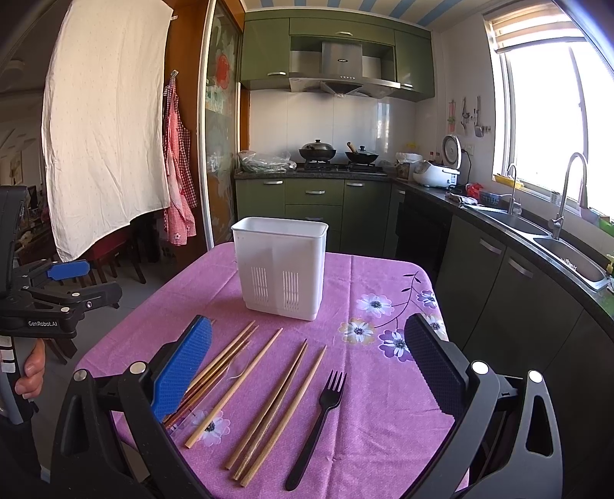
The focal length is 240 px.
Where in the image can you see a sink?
[571,261]

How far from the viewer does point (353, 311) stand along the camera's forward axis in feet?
1.374

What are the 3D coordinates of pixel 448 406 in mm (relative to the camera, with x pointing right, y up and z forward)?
(54, -58, 63)

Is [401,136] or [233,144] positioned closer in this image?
[233,144]

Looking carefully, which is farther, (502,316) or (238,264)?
(502,316)

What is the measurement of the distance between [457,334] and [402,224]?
87.0 centimetres

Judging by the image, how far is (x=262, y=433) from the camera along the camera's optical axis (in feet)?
0.679

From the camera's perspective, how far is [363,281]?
0.508 meters

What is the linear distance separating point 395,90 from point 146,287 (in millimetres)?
2721

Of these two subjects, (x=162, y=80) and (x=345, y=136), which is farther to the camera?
(x=345, y=136)

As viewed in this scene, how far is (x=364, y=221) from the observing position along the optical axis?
76.46 inches

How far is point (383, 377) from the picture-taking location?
282 millimetres

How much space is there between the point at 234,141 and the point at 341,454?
6.727 feet

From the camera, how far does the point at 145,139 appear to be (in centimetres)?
100.2

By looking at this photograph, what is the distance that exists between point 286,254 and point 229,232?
1569 millimetres

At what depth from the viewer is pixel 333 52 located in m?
1.513

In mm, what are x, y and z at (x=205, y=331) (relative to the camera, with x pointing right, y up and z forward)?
(-49, -39, 105)

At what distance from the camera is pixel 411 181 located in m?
1.610
